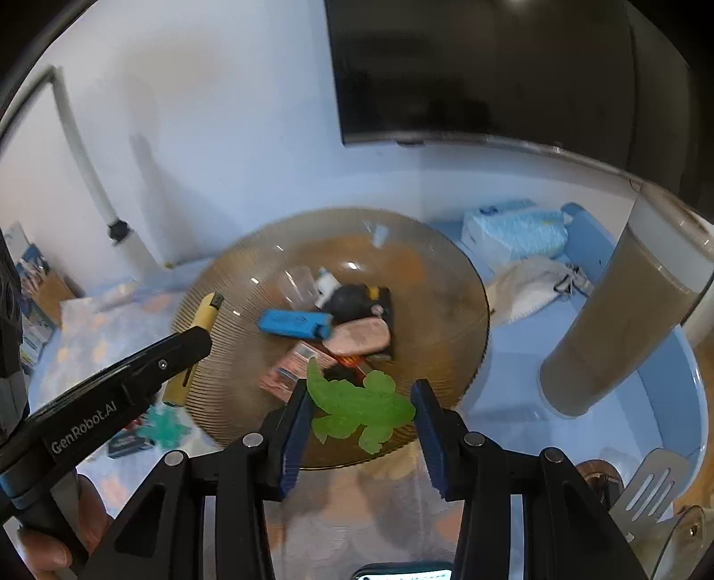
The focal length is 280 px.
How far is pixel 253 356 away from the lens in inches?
10.35

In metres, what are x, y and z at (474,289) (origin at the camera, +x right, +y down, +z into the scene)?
(0.099, -0.021, 0.222)

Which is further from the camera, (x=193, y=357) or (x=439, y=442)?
(x=193, y=357)

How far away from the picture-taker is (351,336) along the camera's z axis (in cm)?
24.9

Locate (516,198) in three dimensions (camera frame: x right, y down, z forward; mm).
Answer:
(252, -186, 364)

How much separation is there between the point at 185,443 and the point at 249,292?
0.178m

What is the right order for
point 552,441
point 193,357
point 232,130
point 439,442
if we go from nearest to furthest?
point 439,442
point 193,357
point 552,441
point 232,130

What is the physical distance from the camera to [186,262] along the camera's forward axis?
1.347ft

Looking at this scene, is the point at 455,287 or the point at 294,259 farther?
the point at 294,259

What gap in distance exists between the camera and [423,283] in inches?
11.21

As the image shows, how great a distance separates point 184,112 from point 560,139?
454 millimetres

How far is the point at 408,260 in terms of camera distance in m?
0.291

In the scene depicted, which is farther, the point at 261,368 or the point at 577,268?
the point at 577,268

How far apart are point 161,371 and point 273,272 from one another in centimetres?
20.9

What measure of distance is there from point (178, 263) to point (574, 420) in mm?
608

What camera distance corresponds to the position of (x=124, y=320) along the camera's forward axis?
30.5 cm

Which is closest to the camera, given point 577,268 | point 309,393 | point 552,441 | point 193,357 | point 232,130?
point 309,393

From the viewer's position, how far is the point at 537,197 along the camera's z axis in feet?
1.178

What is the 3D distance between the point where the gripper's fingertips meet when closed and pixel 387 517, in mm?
123

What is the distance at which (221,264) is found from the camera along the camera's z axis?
0.266 m

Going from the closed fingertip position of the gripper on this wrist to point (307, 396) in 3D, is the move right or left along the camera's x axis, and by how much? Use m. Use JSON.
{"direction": "left", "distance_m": 0.022}

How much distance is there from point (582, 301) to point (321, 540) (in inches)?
15.80

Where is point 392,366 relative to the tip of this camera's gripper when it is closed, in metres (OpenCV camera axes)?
(0.029, 0.012, 0.119)

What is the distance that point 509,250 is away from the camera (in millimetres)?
292

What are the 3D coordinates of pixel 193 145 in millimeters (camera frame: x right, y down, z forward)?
(-224, -226, 269)

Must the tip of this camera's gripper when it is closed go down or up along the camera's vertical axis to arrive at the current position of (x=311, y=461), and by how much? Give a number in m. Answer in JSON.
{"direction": "down", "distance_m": 0.051}

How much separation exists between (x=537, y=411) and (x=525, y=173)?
34.3 cm
